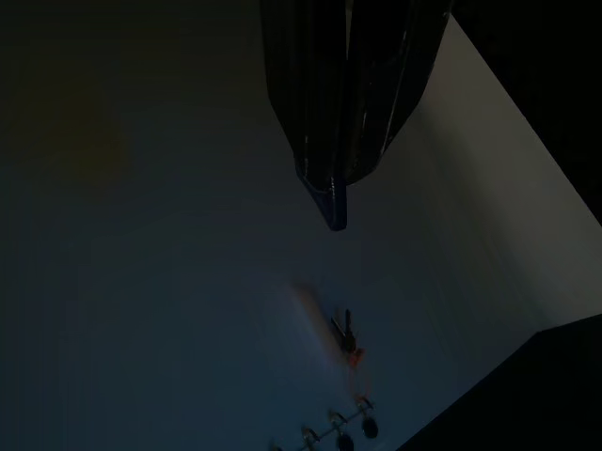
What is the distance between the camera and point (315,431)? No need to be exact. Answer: 15 inches
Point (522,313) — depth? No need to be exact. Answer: 32 inches
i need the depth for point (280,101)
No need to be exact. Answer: 3 inches
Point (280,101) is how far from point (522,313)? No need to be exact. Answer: 36 inches
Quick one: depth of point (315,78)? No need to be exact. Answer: 3 inches
